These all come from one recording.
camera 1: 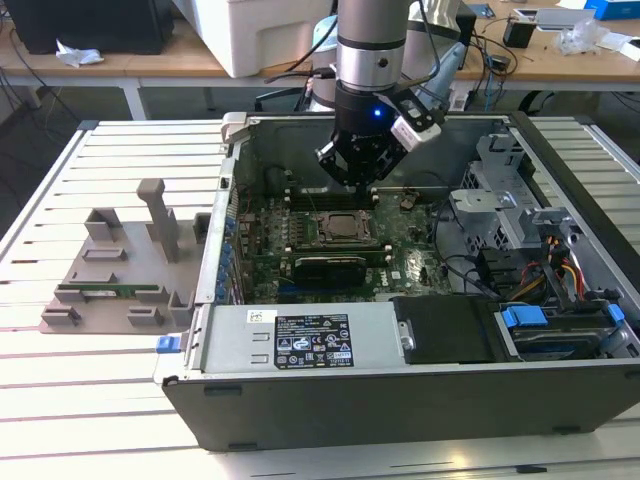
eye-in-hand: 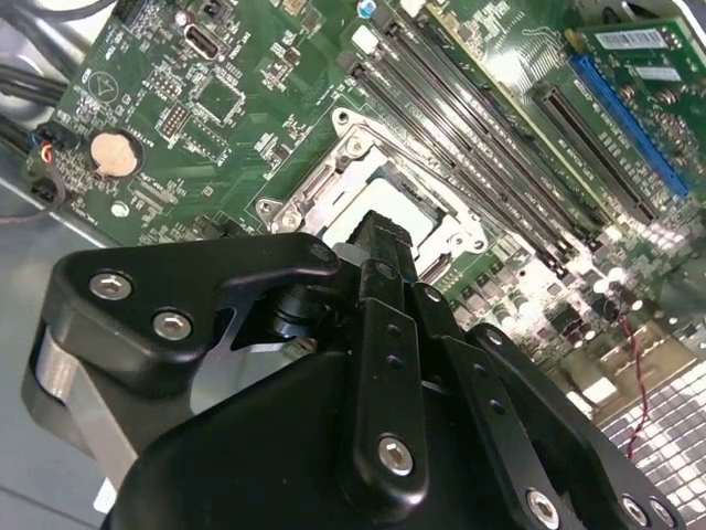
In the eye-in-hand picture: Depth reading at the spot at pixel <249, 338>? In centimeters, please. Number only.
11
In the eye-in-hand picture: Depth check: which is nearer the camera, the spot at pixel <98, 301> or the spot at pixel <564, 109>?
spot at pixel <98, 301>
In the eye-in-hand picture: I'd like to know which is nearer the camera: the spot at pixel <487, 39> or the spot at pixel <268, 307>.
spot at pixel <268, 307>
